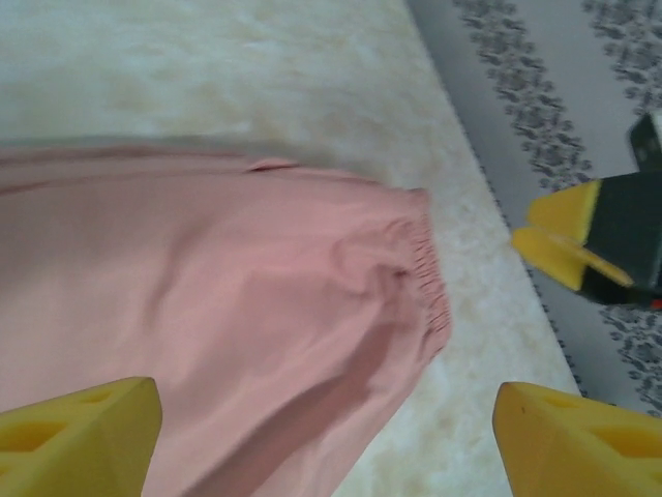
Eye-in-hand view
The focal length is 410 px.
In this image, the depth of the point at [620, 265] is roughly 19.6 cm.
Judging by eye, the pink cloth located at [208, 312] is 24.4 cm from the camera.
Of the two, the point at [534, 79] and the point at [203, 439], the one nearest the camera is the point at [203, 439].
Judging by eye, the point at [407, 147] is 48.0 cm from the camera.
Measured from the camera, the point at [268, 347] is 26.3 cm away.
Relative to the camera, the point at [76, 113] sits at a depth of 26.4 cm.
The point at [545, 122] appears at a camera distance of 56.1 cm.
